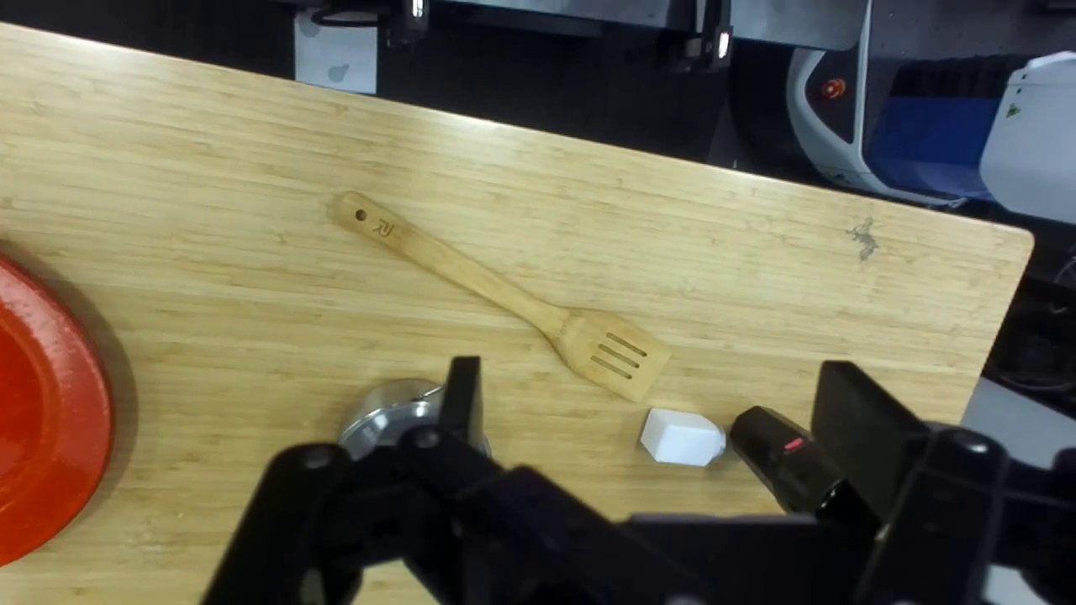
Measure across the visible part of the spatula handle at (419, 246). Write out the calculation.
True size ≈ 19.4 cm
Edge pixels: (336, 201), (561, 324)
Size in pixels = √((561 - 336)² + (324 - 201)²) = 256 px
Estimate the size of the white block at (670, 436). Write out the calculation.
True size ≈ 7.4 cm
Edge pixels: (642, 432), (724, 445)
Size in pixels = √((724 - 642)² + (445 - 432)²) = 83 px
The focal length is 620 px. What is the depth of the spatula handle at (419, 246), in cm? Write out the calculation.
Distance = focal length · true size / size in pixels = 620 · 19.4 / 256 = 47.0 cm
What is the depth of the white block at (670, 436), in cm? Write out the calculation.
Distance = focal length · true size / size in pixels = 620 · 7.4 / 83 = 55.3 cm
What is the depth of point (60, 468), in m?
0.421
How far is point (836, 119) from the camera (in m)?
1.118
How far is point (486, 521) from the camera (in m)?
0.090
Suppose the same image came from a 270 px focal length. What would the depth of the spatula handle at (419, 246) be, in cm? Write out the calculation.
Distance = focal length · true size / size in pixels = 270 · 19.4 / 256 = 20.5 cm
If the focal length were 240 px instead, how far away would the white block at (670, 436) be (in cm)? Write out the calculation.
Distance = focal length · true size / size in pixels = 240 · 7.4 / 83 = 21.4 cm
